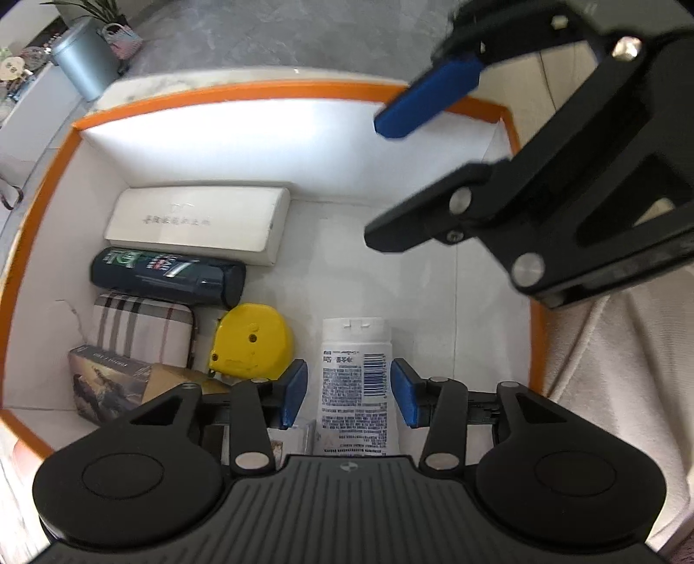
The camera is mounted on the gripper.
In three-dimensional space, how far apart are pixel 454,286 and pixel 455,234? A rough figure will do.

Just about 0.14 meters.

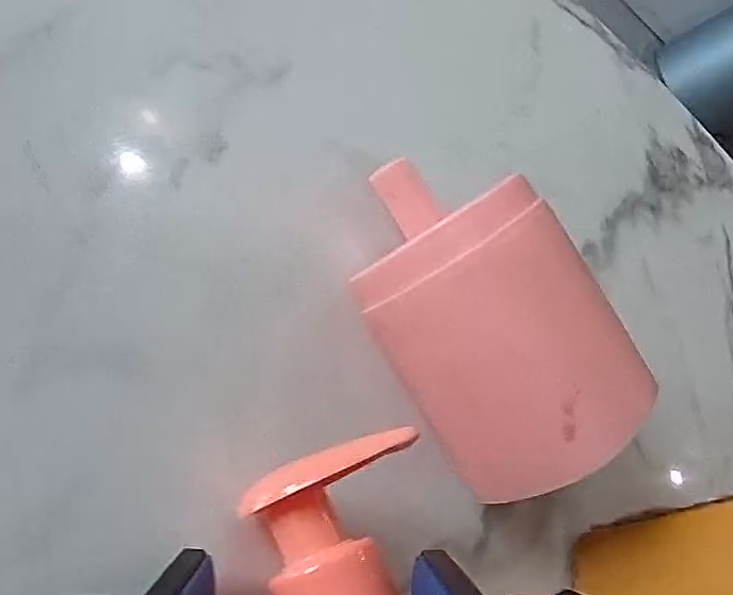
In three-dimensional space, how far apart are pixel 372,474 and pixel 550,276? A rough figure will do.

Just about 0.07 meters.

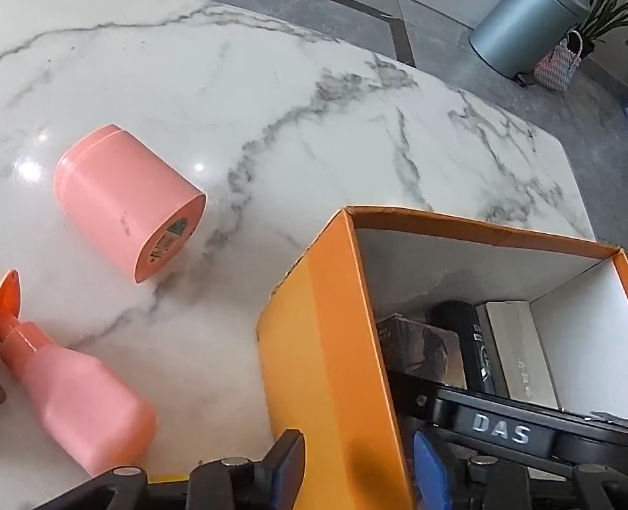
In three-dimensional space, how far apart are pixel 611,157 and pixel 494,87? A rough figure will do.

Just about 0.64 meters.

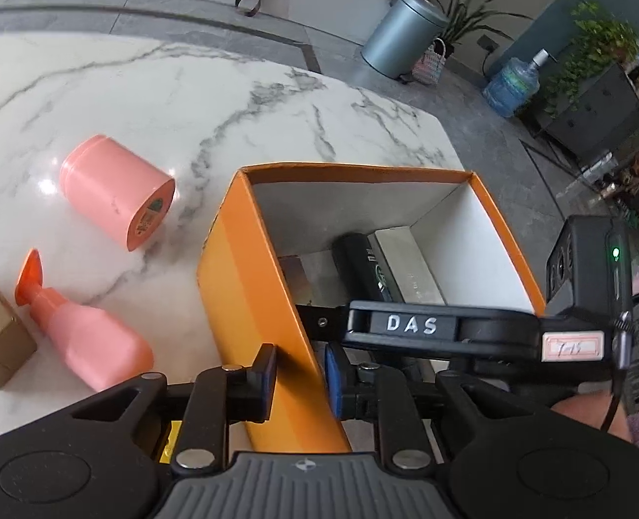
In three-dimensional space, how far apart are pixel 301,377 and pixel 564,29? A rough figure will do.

Just about 2.82 meters.

